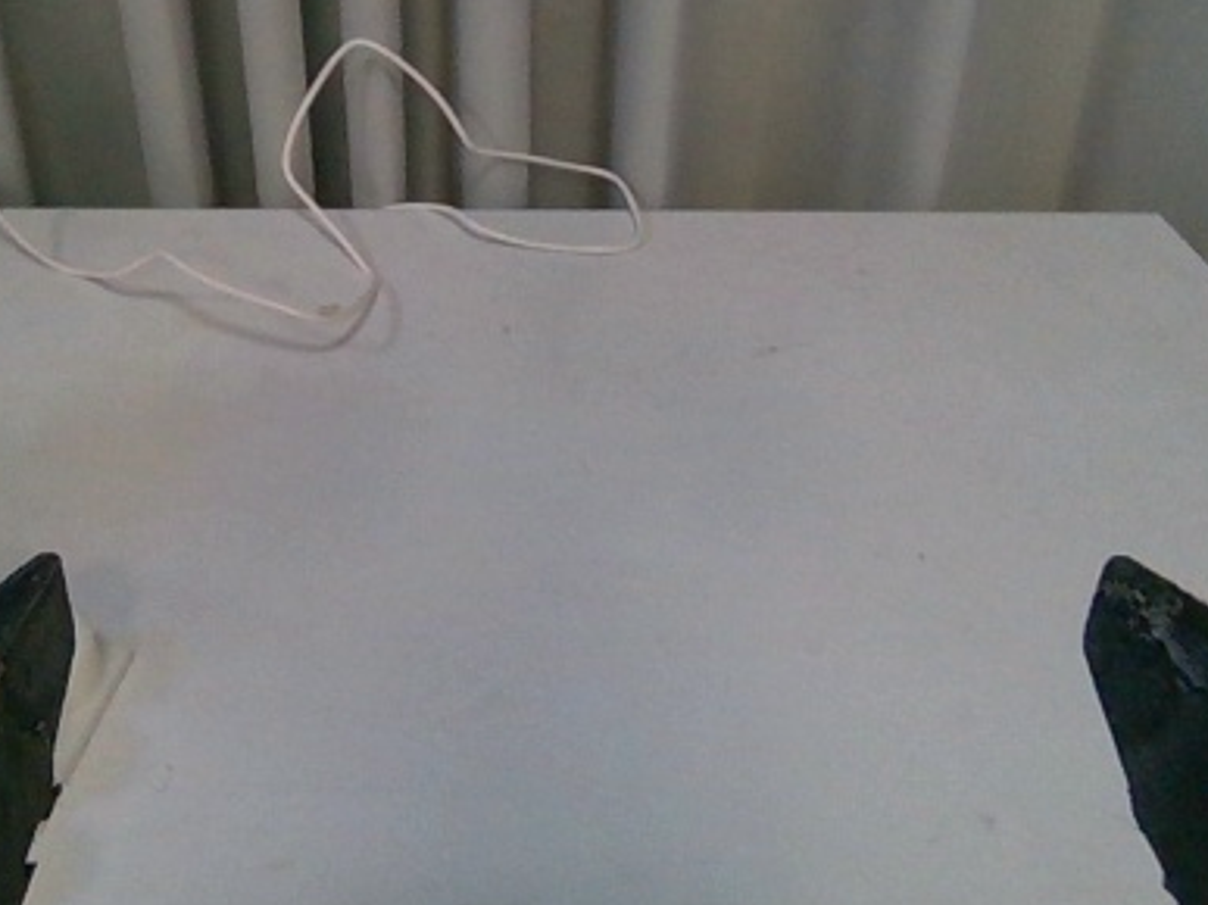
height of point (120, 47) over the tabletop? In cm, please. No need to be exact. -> 6
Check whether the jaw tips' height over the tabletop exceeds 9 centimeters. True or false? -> True
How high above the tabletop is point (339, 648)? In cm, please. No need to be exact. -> 0
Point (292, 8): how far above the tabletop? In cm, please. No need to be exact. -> 9
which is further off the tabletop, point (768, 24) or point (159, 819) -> point (768, 24)
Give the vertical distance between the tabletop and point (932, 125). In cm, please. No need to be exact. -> 3
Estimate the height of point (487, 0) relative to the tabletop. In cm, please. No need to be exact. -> 10
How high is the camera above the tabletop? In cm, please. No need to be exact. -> 27
